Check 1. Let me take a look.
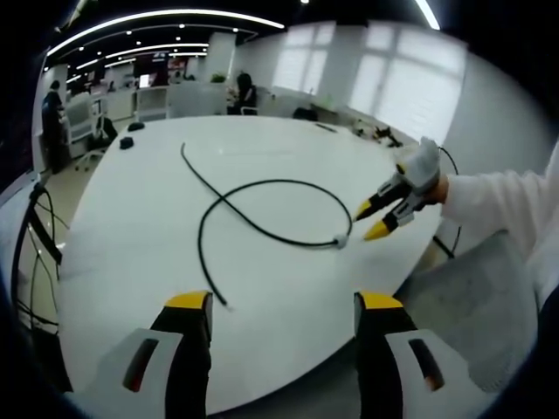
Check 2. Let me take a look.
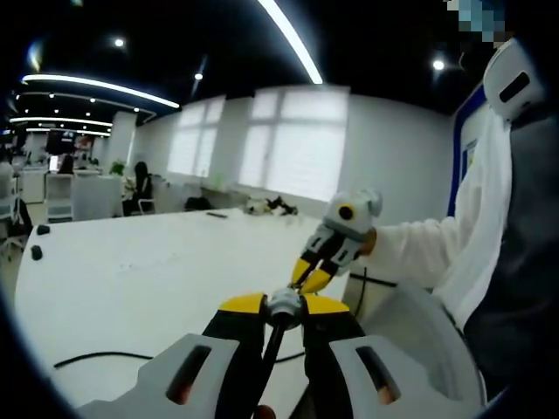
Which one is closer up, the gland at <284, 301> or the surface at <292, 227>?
The gland at <284, 301>.
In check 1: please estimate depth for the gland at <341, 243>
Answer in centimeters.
About 34.2 centimetres.
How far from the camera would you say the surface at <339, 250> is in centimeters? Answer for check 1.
About 33.9 centimetres.
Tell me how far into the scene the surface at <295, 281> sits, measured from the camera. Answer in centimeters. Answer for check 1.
About 27.0 centimetres.
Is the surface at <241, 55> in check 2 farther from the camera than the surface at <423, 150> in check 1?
Yes.
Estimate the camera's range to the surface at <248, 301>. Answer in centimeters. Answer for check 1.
About 22.8 centimetres.
